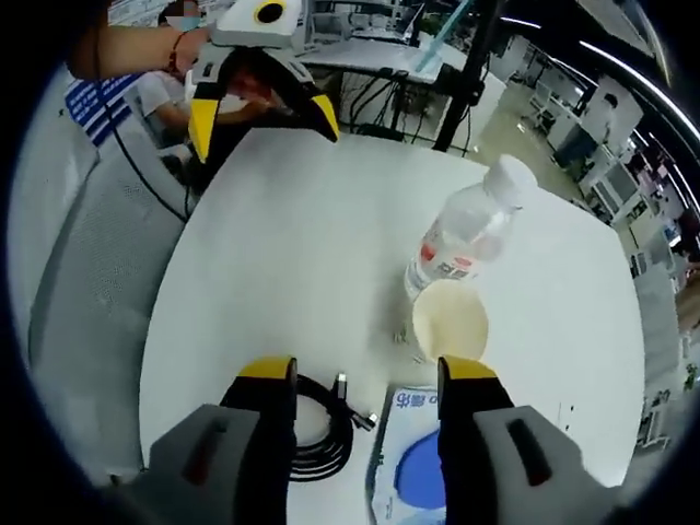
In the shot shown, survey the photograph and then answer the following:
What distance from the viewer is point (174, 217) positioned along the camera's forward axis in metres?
0.24

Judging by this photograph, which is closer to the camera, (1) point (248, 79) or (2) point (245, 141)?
(1) point (248, 79)

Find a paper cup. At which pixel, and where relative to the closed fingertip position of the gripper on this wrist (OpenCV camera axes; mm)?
(451,322), offset (61, 0, 46)

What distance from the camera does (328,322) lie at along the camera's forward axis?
22.7 cm

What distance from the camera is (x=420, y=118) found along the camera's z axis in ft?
6.17

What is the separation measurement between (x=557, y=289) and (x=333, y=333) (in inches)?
14.44

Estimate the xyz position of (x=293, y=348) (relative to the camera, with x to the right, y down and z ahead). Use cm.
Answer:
(-6.9, 9.3, 20.9)

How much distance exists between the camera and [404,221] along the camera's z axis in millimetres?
303

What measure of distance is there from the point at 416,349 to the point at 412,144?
1.225ft

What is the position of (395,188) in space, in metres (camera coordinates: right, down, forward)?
(0.048, -0.099, 0.332)

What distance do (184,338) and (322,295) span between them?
174 millimetres

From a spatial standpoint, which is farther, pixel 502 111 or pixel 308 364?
pixel 502 111

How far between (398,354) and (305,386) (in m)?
0.10

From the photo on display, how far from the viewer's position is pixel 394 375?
0.21 m

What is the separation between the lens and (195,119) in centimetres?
10.1

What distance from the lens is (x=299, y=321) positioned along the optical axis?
0.22 metres

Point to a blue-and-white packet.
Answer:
[410,473]

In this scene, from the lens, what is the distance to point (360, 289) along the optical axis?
24.9 cm

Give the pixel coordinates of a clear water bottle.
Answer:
(461, 237)

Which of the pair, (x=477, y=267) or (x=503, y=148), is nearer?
(x=477, y=267)

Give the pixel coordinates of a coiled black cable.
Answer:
(321, 427)
